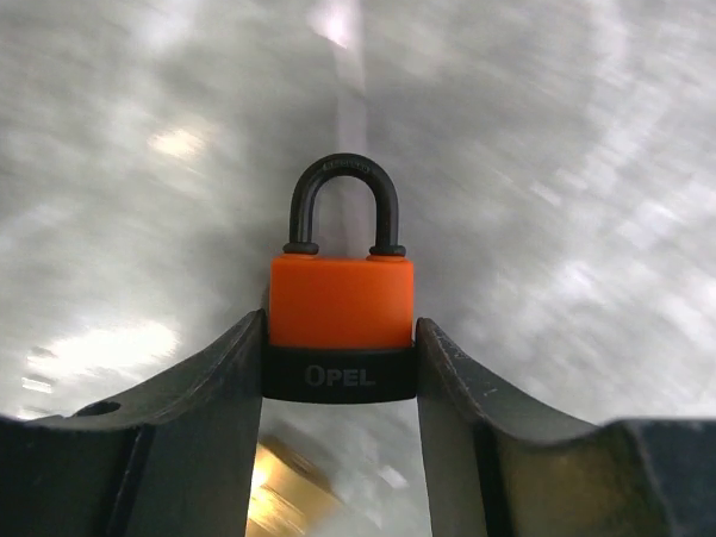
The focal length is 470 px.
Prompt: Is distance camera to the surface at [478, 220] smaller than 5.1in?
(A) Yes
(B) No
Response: B

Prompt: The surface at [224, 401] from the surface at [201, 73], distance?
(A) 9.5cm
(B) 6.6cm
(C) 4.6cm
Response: A

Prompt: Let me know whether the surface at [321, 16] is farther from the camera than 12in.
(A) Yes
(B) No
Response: B

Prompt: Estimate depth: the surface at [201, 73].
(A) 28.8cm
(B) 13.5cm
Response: B

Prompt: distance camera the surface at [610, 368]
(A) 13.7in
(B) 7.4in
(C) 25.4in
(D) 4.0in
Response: B

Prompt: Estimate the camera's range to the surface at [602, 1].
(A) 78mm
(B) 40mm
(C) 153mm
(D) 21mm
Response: C

